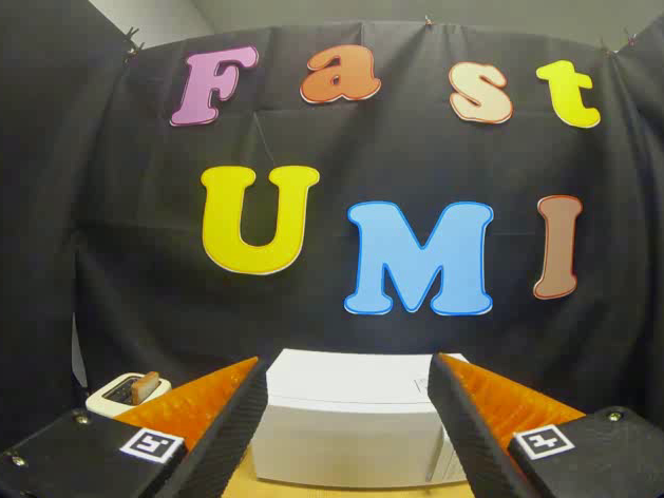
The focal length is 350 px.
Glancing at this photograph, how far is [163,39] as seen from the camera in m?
1.517

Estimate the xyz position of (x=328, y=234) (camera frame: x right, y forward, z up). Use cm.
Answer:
(-0.8, 80.7, 3.8)

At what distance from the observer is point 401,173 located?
31.59 inches

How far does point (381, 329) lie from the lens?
77.5cm

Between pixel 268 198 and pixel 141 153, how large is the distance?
45.6 cm

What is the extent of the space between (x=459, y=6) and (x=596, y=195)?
180.9 cm

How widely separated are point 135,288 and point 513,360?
102.2 cm

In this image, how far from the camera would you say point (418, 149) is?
2.644 feet

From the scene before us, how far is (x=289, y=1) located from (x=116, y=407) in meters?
2.541

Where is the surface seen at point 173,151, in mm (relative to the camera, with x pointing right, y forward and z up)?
(-460, 887, 313)

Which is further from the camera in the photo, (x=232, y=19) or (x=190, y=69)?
(x=232, y=19)

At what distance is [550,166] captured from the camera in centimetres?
75.7

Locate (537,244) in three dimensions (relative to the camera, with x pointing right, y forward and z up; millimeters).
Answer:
(502, 742, 5)

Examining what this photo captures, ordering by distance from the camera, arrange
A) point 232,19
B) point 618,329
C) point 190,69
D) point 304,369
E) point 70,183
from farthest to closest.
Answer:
point 232,19 → point 190,69 → point 70,183 → point 618,329 → point 304,369

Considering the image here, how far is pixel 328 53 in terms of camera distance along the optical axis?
35.24 inches

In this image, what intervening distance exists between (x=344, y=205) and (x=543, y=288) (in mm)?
550

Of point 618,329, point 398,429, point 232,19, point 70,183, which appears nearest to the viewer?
point 398,429

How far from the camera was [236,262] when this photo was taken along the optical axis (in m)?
0.823

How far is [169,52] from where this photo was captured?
94.3 centimetres

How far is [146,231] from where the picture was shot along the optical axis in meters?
0.855

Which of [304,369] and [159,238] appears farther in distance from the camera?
[159,238]

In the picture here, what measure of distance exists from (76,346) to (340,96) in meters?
1.188
